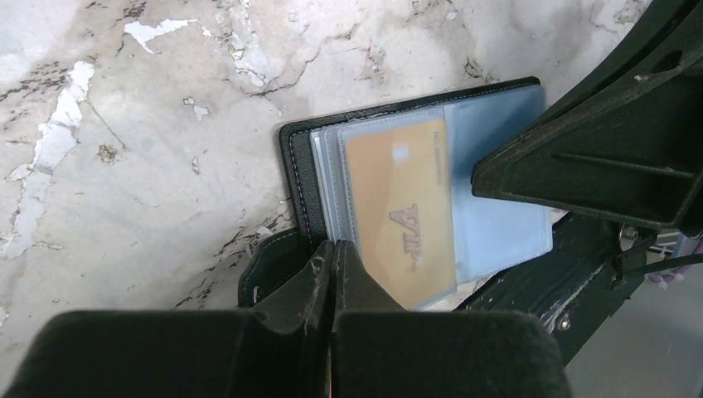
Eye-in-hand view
Tell me the distance between the camera and the spot at x=275, y=246. I need it in inches. No need to be exact. Number only.
6
Q: distance between the spot at x=230, y=254 and the spot at x=640, y=216 in inches? No need to be exact. Number only.
7
How far does the spot at x=167, y=233 lie from the point of view of this shot in inches? No need to be exact. Number only.
5
Would you say the spot at x=57, y=67 is behind the spot at x=640, y=216, depth-wise, from the camera's view? (Y/N)
N
I need to know which of the spot at x=230, y=254 and the spot at x=21, y=143 is farther from the camera.
spot at x=230, y=254
What's the depth to the spot at x=70, y=22 in inches? No need to be exact. Number only.
4
